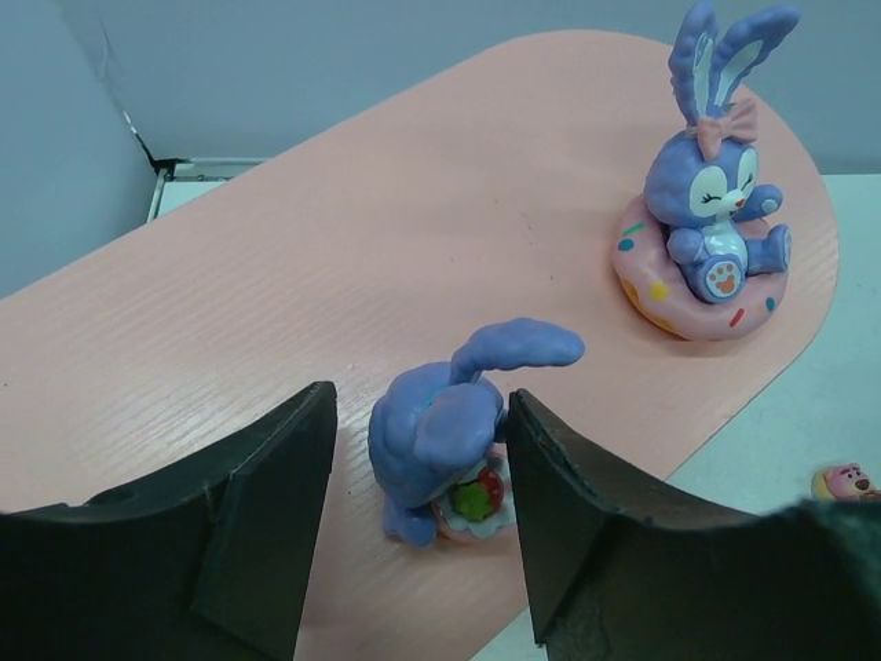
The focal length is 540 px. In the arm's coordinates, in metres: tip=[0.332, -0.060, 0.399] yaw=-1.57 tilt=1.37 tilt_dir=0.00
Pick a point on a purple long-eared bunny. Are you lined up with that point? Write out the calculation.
Purple long-eared bunny: at (438, 419)
Going straight down, the gripper lands at: (419, 398)
Gap right in the image ~ 0.005 m
Gap up in the image ~ -0.016 m
Image right, in the arm's axes = (cos(yaw), sin(yaw)) = (cos(-1.57), sin(-1.57)) = (0.001, -1.000)
Image up, in the arm's axes = (-sin(yaw), cos(yaw)) = (1.000, 0.001)
Move = gap right * image right + gap up * image up = 0.005 * (0.001, -1.000) + (-0.016) * (1.000, 0.001) = (-0.016, -0.005) m
Target = tip + move = (0.332, -0.060) + (-0.016, -0.005) = (0.316, -0.065) m
Distance to move = sqrt((-0.016)**2 + (-0.005)**2) = 0.017 m
Lined up (within 0.02 m)? 0.017 < 0.02, so yes
